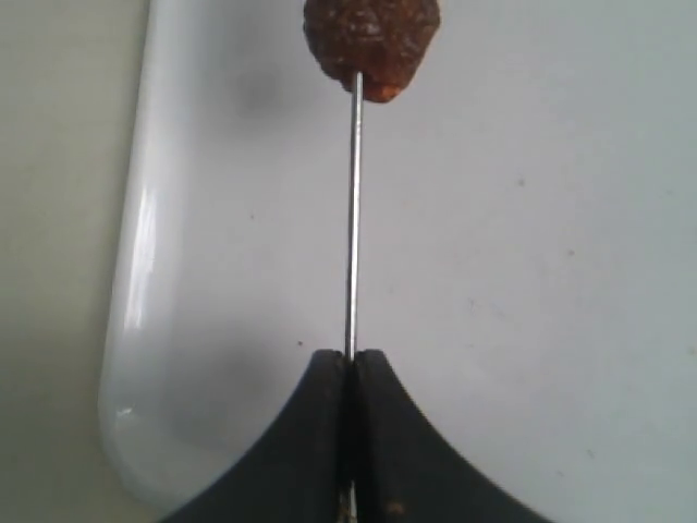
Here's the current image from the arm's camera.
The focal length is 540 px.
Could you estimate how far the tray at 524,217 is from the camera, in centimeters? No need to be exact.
Around 14 cm
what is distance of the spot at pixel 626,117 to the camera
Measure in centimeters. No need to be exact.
Around 13 cm
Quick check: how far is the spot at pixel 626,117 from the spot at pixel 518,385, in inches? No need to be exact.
Around 3 in
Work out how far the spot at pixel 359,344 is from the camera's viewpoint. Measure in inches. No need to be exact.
Around 6 in
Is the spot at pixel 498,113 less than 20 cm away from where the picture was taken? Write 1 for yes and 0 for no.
1
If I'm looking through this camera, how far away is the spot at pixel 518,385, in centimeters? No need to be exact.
Around 13 cm
